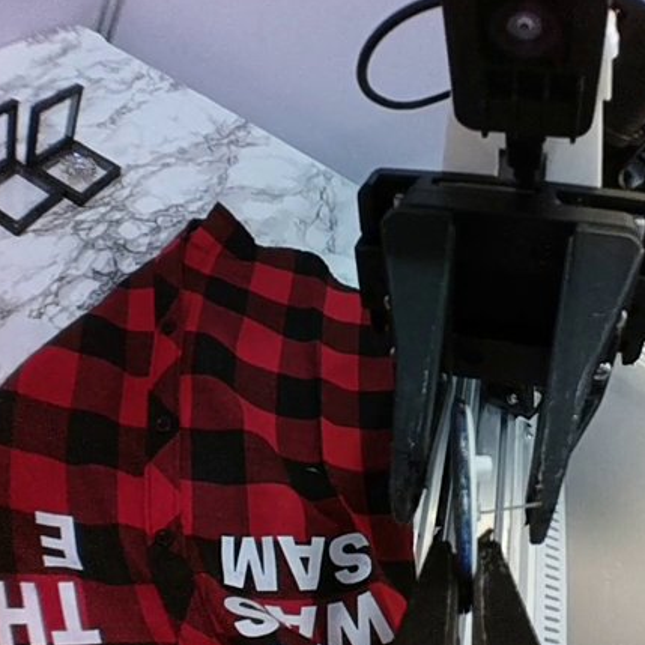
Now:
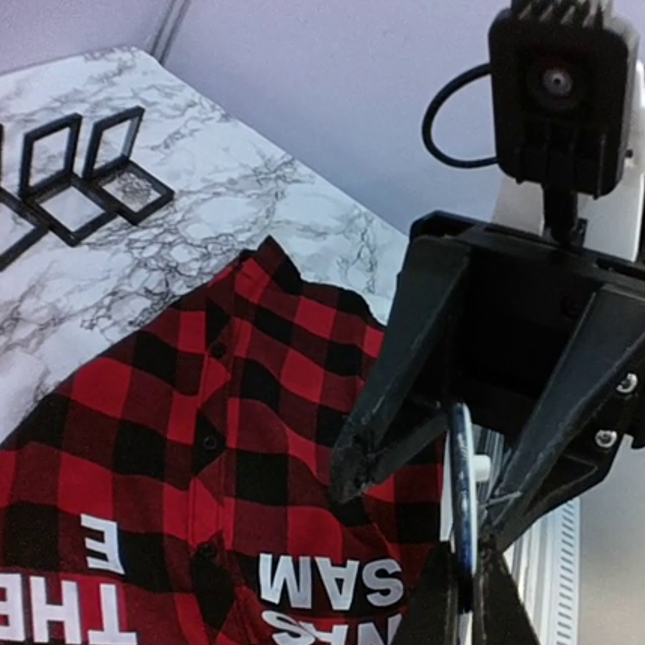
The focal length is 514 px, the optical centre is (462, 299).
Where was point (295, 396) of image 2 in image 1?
[252, 367]
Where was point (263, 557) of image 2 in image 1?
[225, 539]
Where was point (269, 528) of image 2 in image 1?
[230, 509]
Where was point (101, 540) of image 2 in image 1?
[57, 536]
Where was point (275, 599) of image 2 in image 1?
[240, 583]
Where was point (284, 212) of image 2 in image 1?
[238, 177]
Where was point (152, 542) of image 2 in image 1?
[109, 534]
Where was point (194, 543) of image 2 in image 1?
[152, 532]
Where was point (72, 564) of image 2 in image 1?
[29, 564]
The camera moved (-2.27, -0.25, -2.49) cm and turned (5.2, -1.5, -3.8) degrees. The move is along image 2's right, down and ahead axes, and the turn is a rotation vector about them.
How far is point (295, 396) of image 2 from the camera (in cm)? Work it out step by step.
In image 1: (252, 367)
Lens distortion: too large to triangulate
Depth ≈ 40.8 cm
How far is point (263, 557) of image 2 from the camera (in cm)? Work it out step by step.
In image 1: (225, 539)
Lens distortion: too large to triangulate
Depth ≈ 29.1 cm
